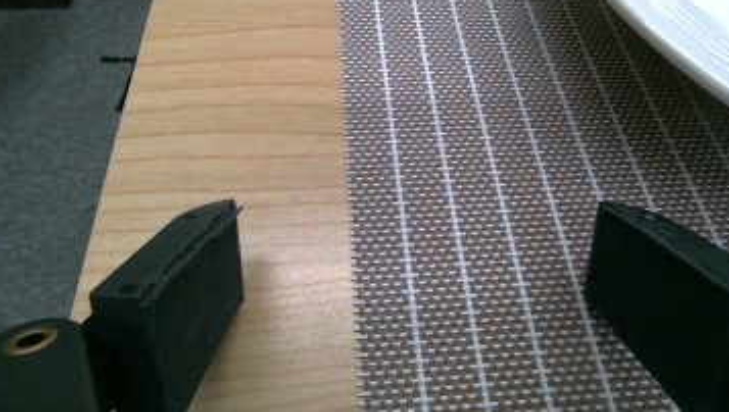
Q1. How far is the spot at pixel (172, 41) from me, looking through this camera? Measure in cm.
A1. 14.2 cm.

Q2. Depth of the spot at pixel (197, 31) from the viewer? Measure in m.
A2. 0.143 m.

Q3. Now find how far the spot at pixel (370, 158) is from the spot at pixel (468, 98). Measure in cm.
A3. 3.5 cm.

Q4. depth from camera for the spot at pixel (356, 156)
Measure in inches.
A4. 4.7 in.

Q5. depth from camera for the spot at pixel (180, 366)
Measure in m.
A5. 0.069 m.

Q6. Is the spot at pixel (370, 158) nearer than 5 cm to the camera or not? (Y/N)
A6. N.

